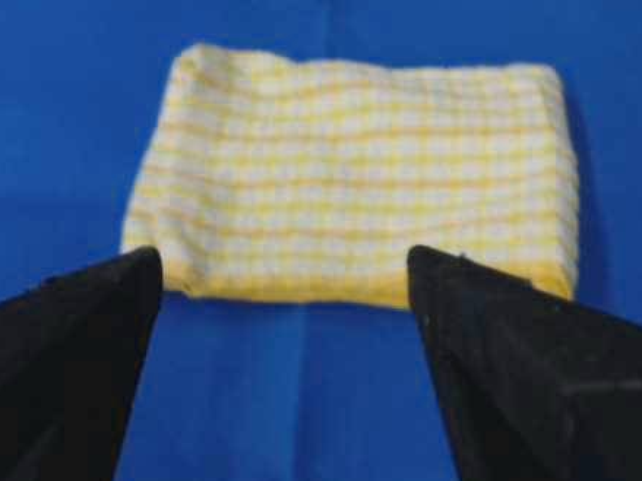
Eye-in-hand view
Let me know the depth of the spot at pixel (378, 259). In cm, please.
I'd estimate 38.9 cm.
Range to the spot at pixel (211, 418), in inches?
Somewhere near 13.9 in.
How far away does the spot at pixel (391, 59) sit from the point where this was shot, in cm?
47.9 cm or so.
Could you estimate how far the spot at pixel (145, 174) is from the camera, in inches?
Depth: 16.5 in.
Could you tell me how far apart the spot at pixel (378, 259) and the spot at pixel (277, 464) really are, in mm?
They're about 95 mm apart.
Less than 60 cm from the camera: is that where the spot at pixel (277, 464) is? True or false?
true
